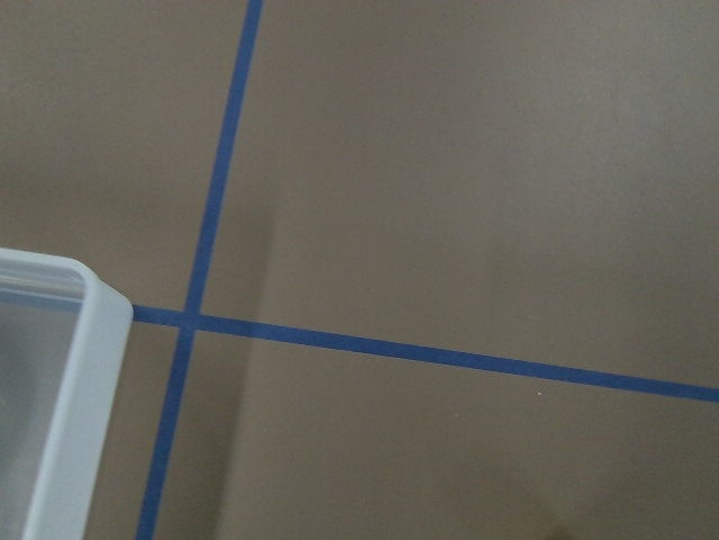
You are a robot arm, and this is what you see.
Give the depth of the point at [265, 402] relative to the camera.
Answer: 30.1 cm
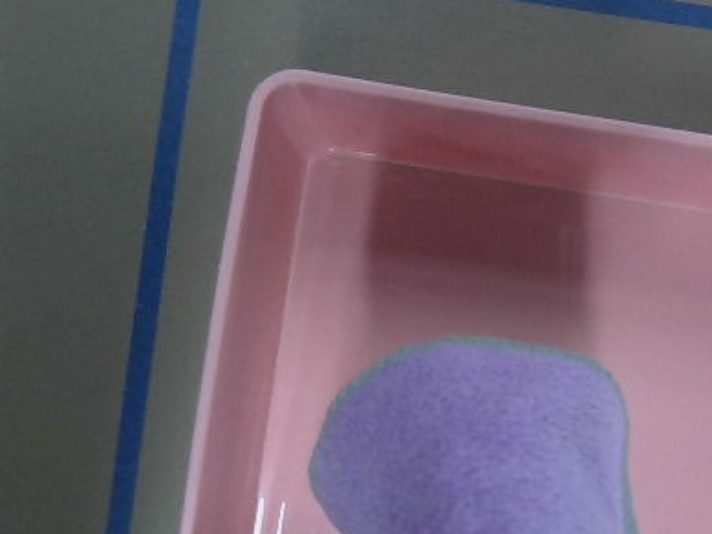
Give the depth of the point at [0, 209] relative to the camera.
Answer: 37.8 cm
